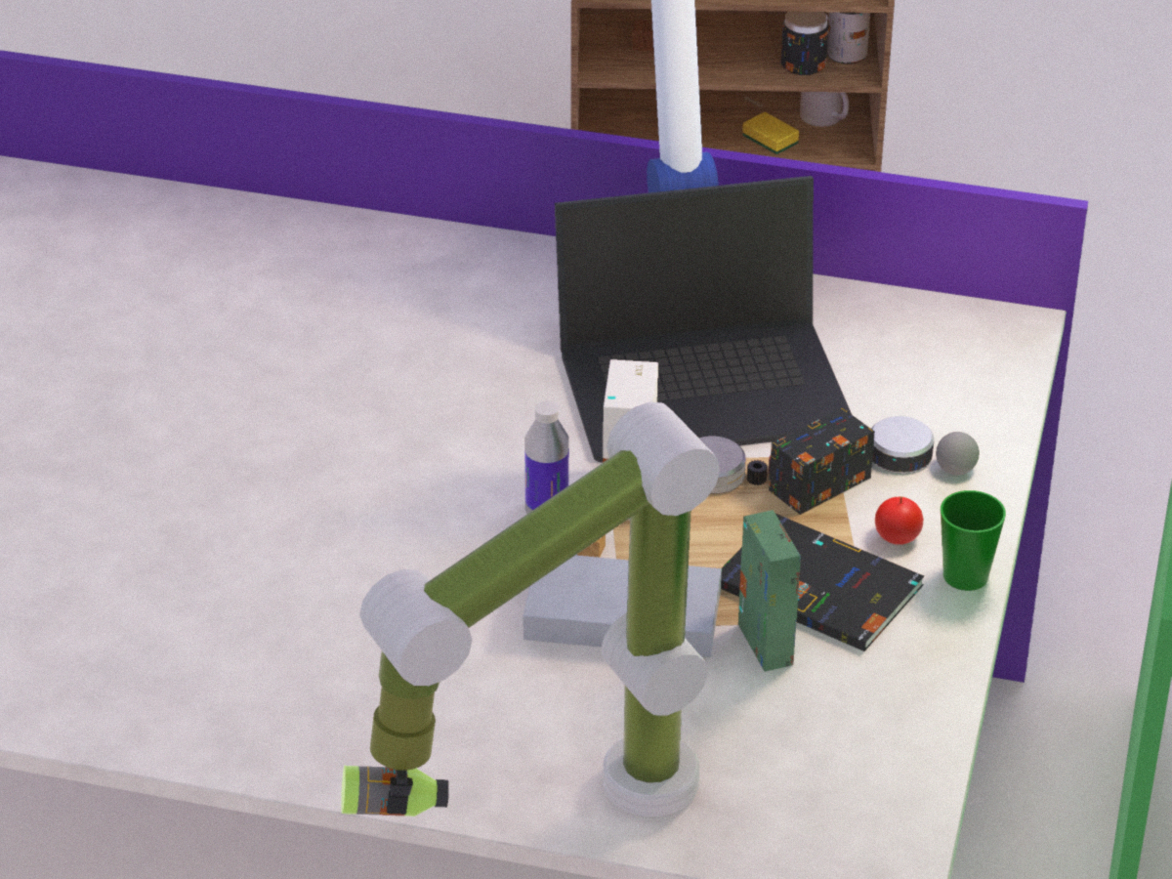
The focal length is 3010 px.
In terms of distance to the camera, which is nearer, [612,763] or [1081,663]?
[612,763]

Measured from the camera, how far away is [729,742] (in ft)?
11.568

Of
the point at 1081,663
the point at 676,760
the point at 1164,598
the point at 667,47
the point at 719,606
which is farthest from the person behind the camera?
the point at 1081,663

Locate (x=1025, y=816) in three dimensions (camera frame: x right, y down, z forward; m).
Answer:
(0.647, 0.554, 4.419)

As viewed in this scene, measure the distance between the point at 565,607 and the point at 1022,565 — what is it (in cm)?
109.0

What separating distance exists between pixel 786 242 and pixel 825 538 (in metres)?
0.497

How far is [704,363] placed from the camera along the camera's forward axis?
4.082 metres

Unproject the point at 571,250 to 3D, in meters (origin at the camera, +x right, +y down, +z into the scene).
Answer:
(-0.019, -0.254, 4.039)

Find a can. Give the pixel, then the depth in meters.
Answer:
(902,444), 3.911 meters

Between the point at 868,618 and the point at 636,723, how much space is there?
429 millimetres

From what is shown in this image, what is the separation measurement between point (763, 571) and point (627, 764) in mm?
294

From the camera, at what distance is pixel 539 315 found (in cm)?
418.8

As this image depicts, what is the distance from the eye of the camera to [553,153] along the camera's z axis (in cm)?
425.3

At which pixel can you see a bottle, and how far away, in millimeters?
(545,456), 3772 millimeters

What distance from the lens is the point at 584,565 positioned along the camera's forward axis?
3.711m

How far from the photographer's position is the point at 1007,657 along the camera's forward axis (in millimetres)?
4621

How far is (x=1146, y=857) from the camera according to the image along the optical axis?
435.6 cm

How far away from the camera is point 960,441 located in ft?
12.744
